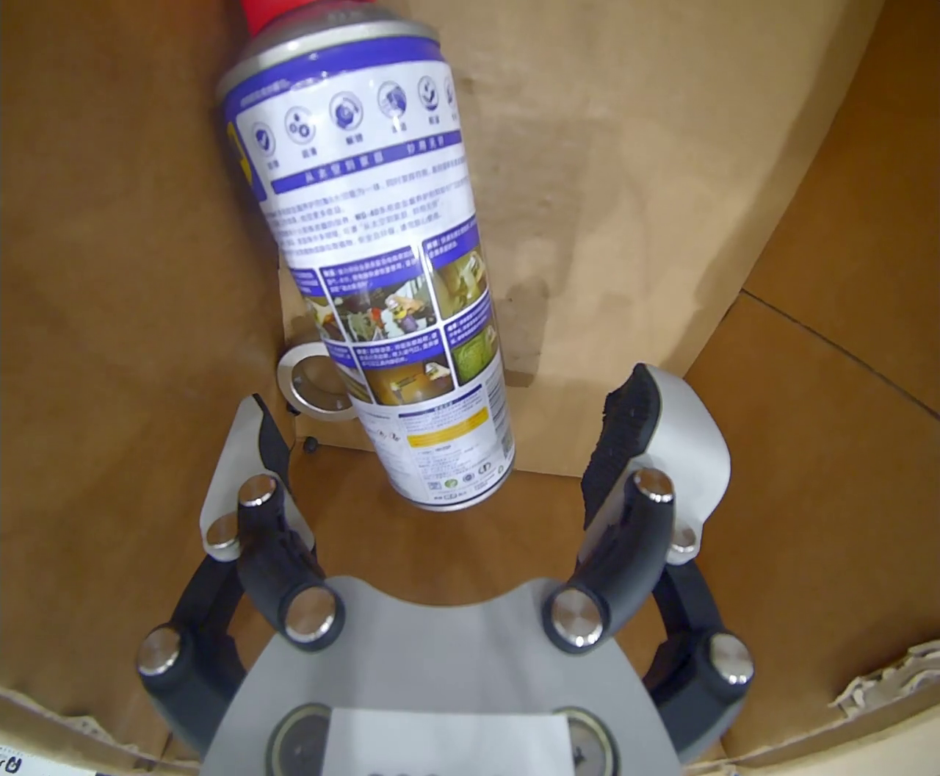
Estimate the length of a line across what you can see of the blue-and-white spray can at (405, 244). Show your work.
Real size: about 5.6 cm
Opposite edges: (287, 266), (478, 231)
Size in pixels = sqrt((478 - 287)^2 + (266 - 231)^2) = 194 px
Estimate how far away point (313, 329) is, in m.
0.174
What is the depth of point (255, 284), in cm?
13.3
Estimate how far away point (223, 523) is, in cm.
7.9
